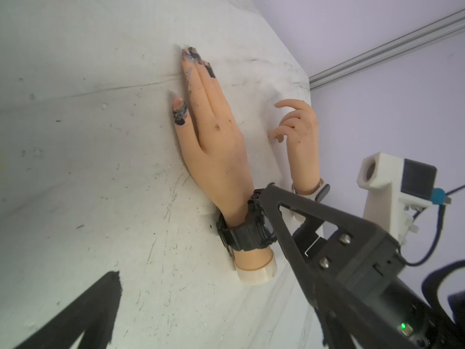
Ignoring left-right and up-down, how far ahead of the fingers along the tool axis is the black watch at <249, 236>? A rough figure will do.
Approx. 9 cm

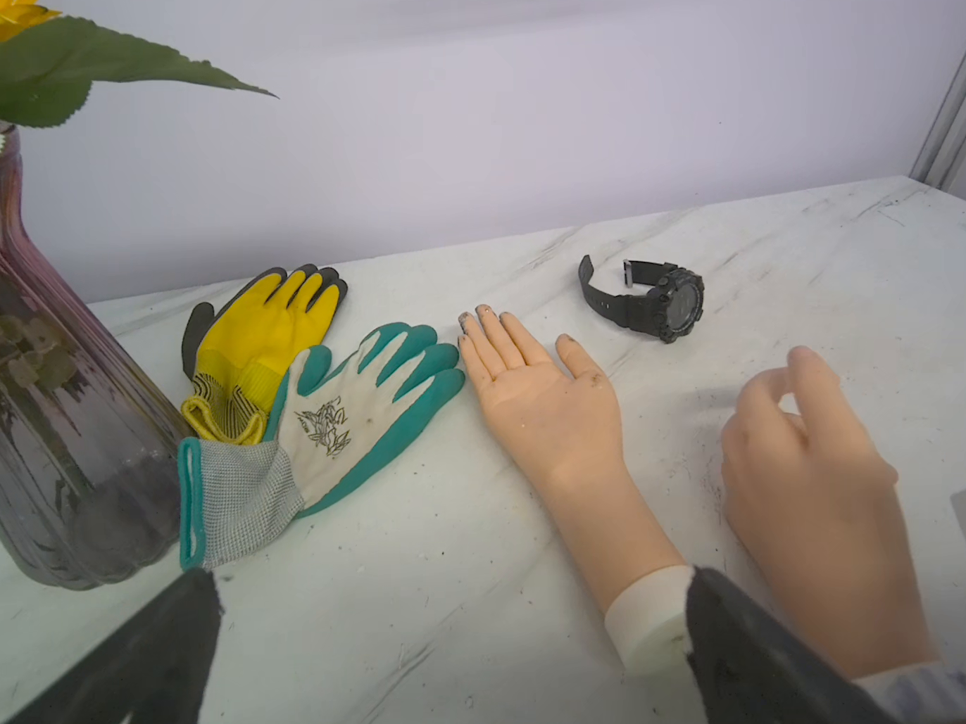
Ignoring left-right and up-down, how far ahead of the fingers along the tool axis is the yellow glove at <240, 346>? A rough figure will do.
Approx. 29 cm

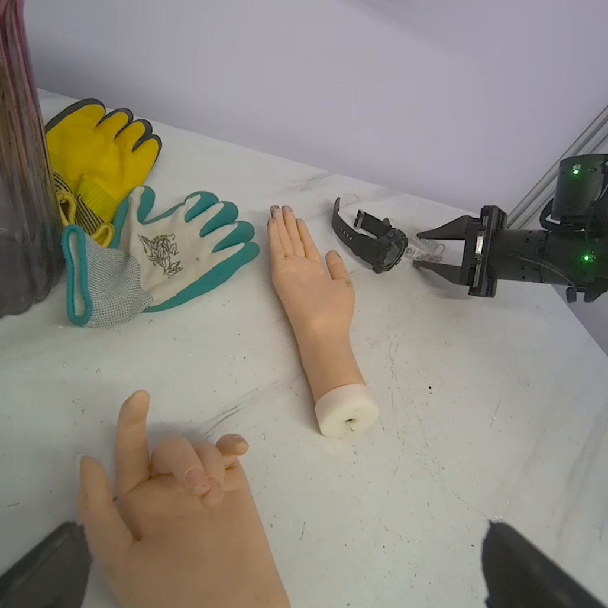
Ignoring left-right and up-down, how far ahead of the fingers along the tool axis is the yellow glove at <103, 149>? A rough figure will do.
Approx. 37 cm

